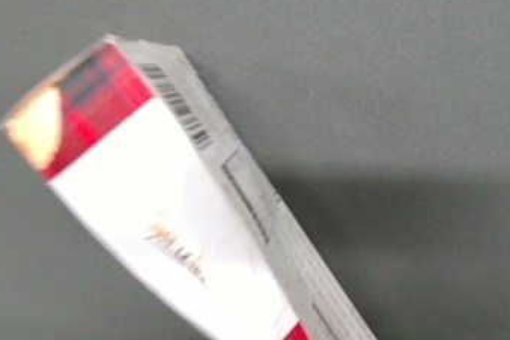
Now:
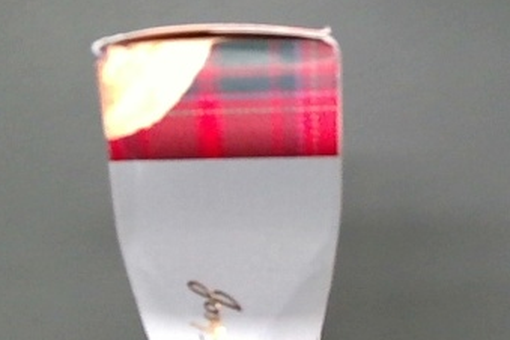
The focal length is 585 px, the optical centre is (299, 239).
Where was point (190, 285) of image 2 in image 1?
moved
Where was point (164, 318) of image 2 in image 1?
moved
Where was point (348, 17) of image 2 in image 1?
out of view
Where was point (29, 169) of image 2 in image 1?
out of view
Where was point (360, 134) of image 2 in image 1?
out of view
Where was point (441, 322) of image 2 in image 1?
out of view
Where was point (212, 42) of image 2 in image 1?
moved
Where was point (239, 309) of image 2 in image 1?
moved
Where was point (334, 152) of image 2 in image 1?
moved
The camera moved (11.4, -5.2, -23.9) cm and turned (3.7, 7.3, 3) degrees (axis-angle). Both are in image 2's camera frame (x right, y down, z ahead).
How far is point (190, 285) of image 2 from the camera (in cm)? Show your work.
In image 1: it moved, so can't triangulate
Estimated depth: about 10.7 cm
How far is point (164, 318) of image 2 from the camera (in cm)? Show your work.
In image 1: it moved, so can't triangulate
Estimated depth: about 10.9 cm
